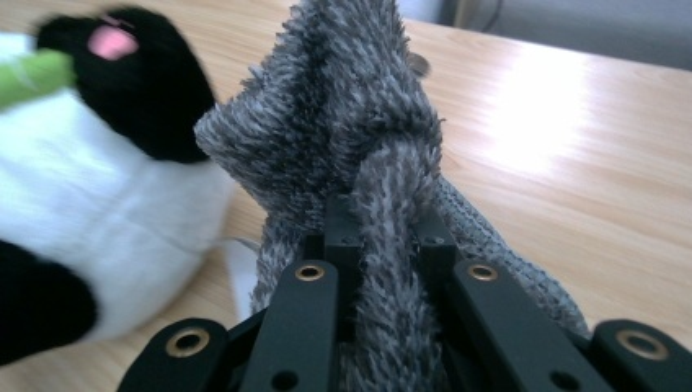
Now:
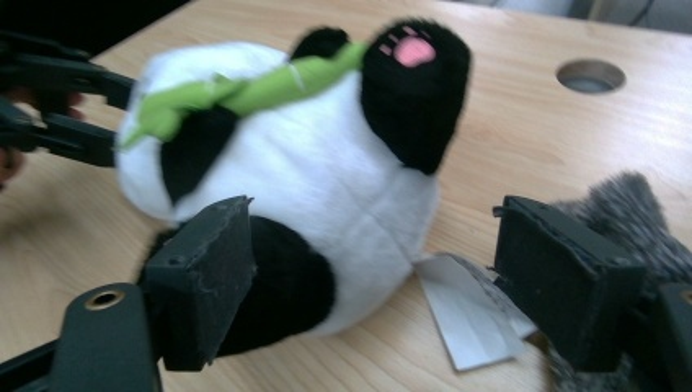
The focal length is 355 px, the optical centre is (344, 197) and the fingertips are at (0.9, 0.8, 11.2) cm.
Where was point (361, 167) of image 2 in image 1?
[97, 166]
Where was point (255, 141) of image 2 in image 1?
out of view
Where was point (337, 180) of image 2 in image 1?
[64, 183]
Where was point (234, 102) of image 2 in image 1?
out of view
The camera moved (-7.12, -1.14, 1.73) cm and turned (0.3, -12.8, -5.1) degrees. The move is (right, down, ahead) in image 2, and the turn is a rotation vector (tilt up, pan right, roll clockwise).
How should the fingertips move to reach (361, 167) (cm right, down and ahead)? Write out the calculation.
In image 1: (97, 166)
Lens distortion: small
With the camera's turn undone = (97, 166) rotated by (-0.3, 12.8, 5.1) degrees = (203, 155)
Disparity in x = 203 − 361 = -158 px
Pixels from centre = 203 − 344 = -141 px
Depth = (focal length × move right − pixels from centre × move ahead) / disparity = (355 × (-7.12) − (-141) × 1.73) / (-158) = (-2527.6 − (-243.93)) / (-158) = -2283.67 / (-158) = 14.5 cm
Right of the camera = (x − centre x) × depth / focal length = (361 − 344) × 14.5 / 355 = 0.7 cm
Down from the camera = (y − centre y) × depth / focal length = (167 − 197) × 14.5 / 355 = -1.2 cm
Offset = (right, down, depth) − fingertips = (0.7, -1.2, 14.5) − (0.9, 0.8, 11.2) = (-0.2, -2.0, 3.3) cm
Between the fingers? no
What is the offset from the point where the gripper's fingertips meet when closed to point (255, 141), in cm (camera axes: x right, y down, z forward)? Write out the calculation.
In image 1: out of view, so can't triangulate
Estimated depth ≈ 15.0 cm
Right of the camera = (x − centre x) × depth / focal length = (255 − 344) × 15.0 / 355 = -3.8 cm
Down from the camera = (y − centre y) × depth / focal length = (141 − 197) × 15.0 / 355 = -2.4 cm
Offset = (right, down, depth) − fingertips = (-3.8, -2.4, 15.0) − (0.9, 0.8, 11.2) = (-4.7, -3.2, 3.8) cm
Between the fingers? no
